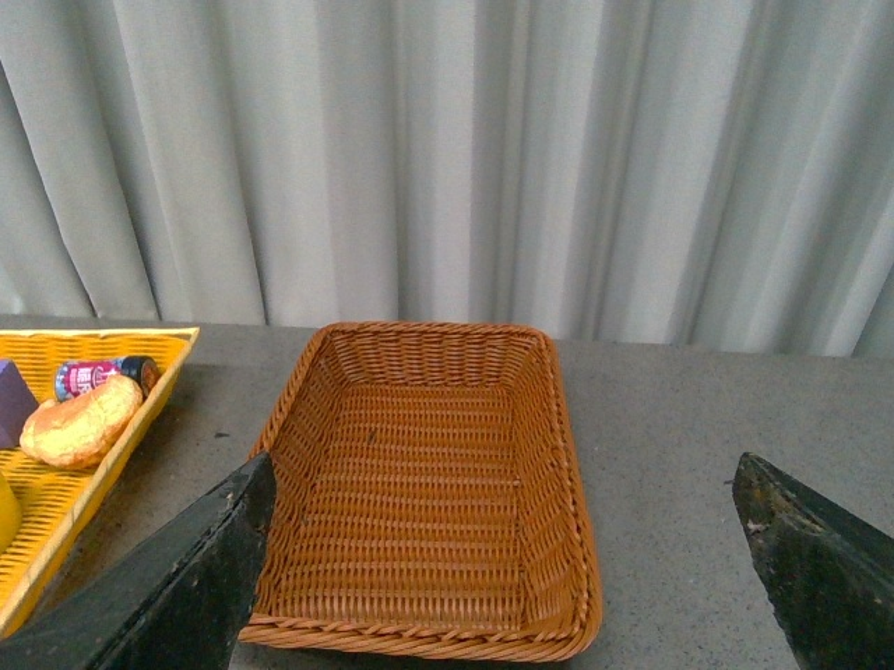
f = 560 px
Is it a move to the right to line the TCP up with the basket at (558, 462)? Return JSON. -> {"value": true}
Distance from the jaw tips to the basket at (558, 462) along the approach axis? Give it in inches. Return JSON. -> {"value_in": 9.5}
